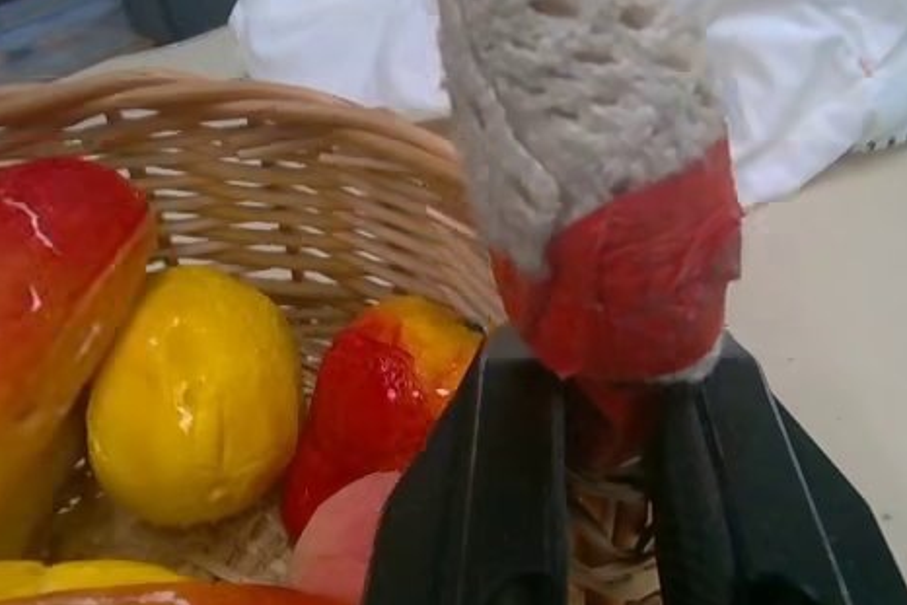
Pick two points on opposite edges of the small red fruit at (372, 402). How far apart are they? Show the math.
True size: about 7.4 cm
Endpoints: (297, 536), (430, 302)
Size in pixels = sqrt((430 - 297)^2 + (536 - 302)^2) = 269 px
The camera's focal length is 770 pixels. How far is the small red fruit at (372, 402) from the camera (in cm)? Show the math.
Distance = focal length * true size / size in pixels = 770 * 7.4 / 269 = 21.2 cm
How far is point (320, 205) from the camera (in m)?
0.203
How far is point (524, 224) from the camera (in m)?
0.062
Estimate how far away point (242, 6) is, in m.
0.522
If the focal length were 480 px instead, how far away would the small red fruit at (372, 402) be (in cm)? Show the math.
Distance = focal length * true size / size in pixels = 480 * 7.4 / 269 = 13.2 cm
